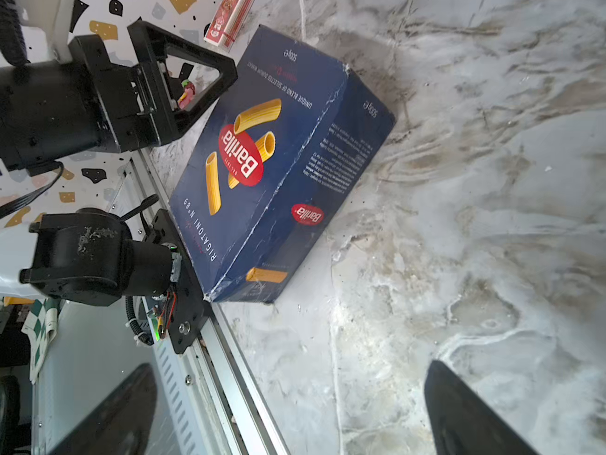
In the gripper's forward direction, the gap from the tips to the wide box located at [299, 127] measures 6.3 in.
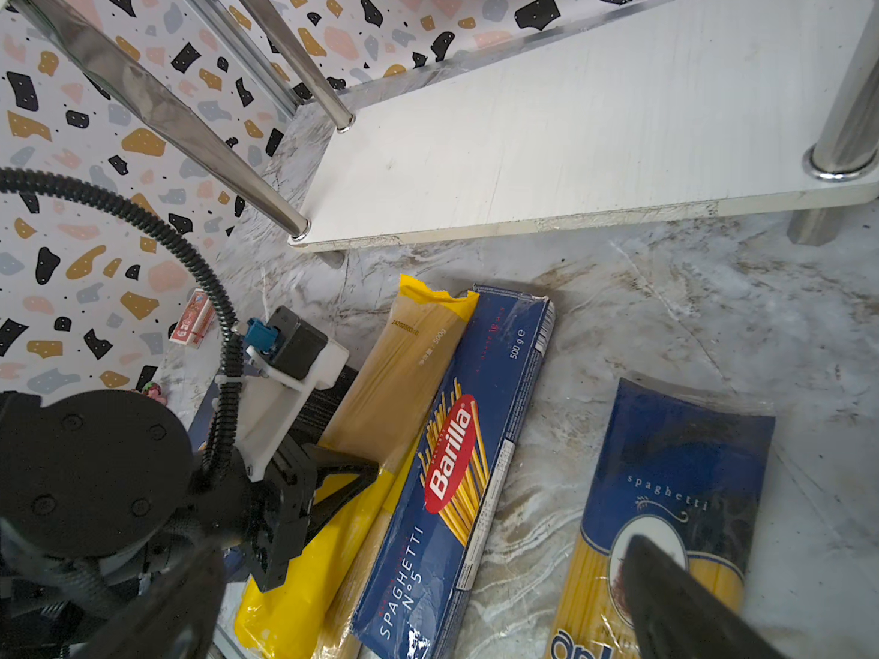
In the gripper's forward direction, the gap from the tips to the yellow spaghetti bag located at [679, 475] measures 4.4 in.
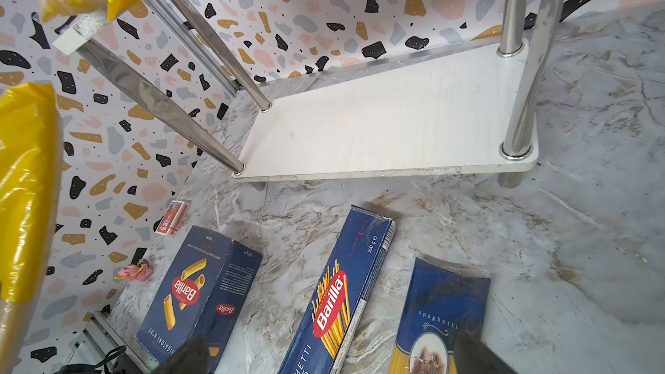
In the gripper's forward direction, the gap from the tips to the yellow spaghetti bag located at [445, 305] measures 5.5 in.
